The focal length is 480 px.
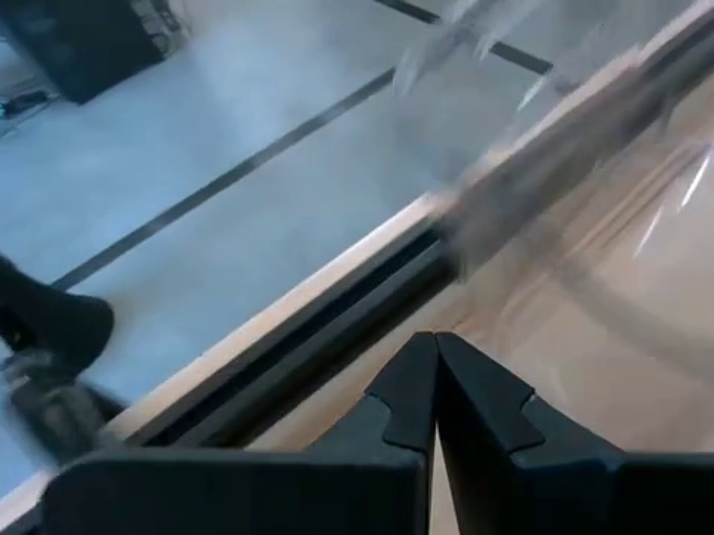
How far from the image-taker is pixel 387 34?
204.5 cm

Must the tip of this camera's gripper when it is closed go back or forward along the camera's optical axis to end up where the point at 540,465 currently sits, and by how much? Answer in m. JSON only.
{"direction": "back", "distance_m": 0.059}

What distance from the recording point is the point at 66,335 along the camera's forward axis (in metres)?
1.334

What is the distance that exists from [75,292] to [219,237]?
476 millimetres

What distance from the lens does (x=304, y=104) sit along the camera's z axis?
188.3cm

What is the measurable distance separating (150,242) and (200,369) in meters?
1.565

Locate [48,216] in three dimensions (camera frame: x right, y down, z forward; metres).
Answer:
(-1.117, -0.186, 1.836)

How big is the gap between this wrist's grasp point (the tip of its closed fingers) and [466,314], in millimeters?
73

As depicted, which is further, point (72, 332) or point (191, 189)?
point (191, 189)

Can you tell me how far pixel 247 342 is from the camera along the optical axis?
176 mm

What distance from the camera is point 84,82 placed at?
2268 millimetres

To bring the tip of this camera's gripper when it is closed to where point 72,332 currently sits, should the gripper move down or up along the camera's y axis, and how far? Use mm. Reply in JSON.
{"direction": "down", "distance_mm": 154}

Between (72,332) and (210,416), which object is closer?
(210,416)

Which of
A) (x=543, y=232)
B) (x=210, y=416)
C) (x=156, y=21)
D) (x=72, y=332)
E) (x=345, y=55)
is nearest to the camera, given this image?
(x=210, y=416)

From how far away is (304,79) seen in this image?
198.8 cm

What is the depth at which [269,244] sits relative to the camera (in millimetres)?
1478

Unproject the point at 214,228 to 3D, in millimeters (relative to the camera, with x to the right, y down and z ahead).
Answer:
(-449, -126, 1581)

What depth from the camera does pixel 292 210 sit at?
5.052ft

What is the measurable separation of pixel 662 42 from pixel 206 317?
130.3cm

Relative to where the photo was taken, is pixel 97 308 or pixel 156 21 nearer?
pixel 97 308

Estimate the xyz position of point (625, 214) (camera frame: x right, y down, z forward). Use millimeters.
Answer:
(108, -21, 186)

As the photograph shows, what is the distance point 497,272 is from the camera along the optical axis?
18.5 cm

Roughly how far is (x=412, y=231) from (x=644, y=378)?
95 mm

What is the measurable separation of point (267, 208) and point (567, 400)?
1486mm

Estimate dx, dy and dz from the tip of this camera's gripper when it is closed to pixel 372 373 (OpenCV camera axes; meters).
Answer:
(-0.013, 0.018, 0.065)

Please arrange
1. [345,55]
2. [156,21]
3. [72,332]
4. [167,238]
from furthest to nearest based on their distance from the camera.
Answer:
[156,21] > [345,55] > [167,238] > [72,332]

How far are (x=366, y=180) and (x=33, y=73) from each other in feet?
5.510
